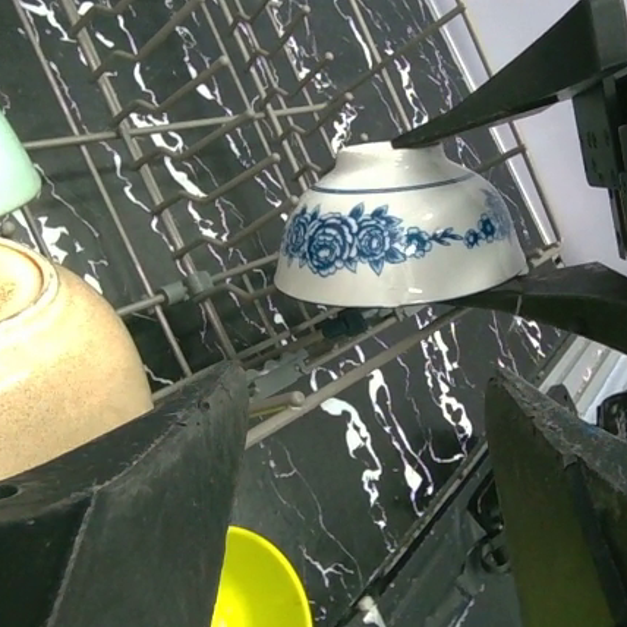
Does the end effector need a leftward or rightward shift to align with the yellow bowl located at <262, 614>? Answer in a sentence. Relative to the end effector, the yellow bowl located at <262, 614> falls on the left.
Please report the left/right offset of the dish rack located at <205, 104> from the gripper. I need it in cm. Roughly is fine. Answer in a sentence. The lateral offset of the dish rack located at <205, 104> from the gripper fingertips is 11 centimeters to the left.
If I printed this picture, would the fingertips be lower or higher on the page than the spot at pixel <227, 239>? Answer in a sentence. In the picture, the fingertips appear lower than the spot at pixel <227, 239>.
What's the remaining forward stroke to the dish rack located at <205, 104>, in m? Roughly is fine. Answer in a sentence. Looking down the gripper's axis, the fingertips are behind the dish rack located at <205, 104> by 0.29 meters.
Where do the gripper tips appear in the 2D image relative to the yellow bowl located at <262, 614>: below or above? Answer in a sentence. In the 2D image, the gripper tips are above the yellow bowl located at <262, 614>.
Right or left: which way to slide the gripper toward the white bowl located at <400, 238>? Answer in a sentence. From the hand's current position, the white bowl located at <400, 238> is to the right.
